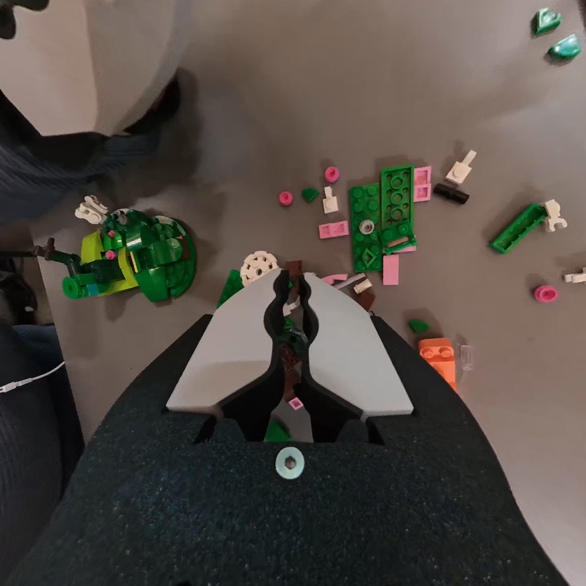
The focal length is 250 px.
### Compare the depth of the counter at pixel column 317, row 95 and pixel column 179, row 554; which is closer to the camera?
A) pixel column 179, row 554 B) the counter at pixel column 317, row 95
A) pixel column 179, row 554

